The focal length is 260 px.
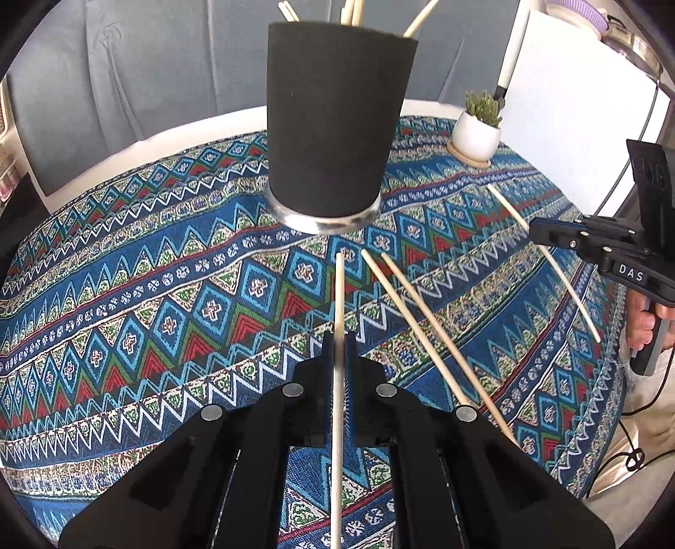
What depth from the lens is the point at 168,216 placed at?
0.701 feet

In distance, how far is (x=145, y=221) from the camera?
20.7 cm

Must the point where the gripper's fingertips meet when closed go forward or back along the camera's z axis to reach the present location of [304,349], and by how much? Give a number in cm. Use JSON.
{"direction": "forward", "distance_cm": 2.7}

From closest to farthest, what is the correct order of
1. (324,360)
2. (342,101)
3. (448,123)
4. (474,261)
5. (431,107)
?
(324,360), (342,101), (474,261), (448,123), (431,107)

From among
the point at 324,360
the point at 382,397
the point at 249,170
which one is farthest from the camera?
the point at 249,170

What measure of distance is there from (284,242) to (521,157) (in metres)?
0.602

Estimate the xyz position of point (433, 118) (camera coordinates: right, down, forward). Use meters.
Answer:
(0.201, -0.327, 0.443)

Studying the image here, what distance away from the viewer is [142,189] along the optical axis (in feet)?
0.778

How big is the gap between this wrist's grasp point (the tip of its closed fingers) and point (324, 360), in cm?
3.2

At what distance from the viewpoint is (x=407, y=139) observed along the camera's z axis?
1.190 feet

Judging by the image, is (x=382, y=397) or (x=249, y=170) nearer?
(x=382, y=397)

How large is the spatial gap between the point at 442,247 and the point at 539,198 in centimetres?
30.8

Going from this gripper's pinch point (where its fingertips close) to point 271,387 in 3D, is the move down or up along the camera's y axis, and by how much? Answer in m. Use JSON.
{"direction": "down", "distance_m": 0.032}

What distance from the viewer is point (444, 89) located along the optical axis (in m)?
0.506

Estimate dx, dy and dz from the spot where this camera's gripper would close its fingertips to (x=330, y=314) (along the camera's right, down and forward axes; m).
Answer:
(-0.004, -0.008, 0.045)

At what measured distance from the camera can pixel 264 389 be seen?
0.140m

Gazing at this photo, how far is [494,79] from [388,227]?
30.23 inches

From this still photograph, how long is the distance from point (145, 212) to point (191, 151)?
0.118 meters

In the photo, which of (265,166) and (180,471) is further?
(265,166)

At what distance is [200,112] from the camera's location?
334mm

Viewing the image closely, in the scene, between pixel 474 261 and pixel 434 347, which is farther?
pixel 474 261

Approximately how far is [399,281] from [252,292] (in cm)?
10.9

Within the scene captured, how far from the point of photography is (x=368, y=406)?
0.075 meters

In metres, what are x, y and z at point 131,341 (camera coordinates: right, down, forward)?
(-0.148, 0.047, 0.140)

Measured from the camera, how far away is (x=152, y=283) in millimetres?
170

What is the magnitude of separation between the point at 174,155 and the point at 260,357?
304mm

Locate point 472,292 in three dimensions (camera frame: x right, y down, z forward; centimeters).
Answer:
(11.6, 1.5, 19.9)
